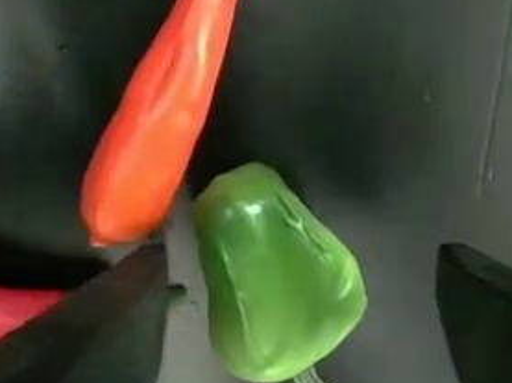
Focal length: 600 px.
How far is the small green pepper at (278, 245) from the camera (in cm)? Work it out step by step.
Real size ≈ 3.6 cm
Edge pixels: (269, 168), (296, 381)
Size in pixels = sqrt((296 - 269)^2 + (381 - 168)^2) = 215 px
Depth = focal length * real size / size in pixels = 600 * 3.6 / 215 = 10.0 cm
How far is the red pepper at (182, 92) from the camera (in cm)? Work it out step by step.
Real size ≈ 1.3 cm
Edge pixels: (136, 72), (209, 104)
Size in pixels = sqrt((209 - 136)^2 + (104 - 72)^2) = 80 px
Depth = focal length * real size / size in pixels = 600 * 1.3 / 80 = 9.8 cm
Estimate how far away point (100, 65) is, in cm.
10.4
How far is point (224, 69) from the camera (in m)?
0.11
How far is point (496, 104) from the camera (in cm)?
11.8
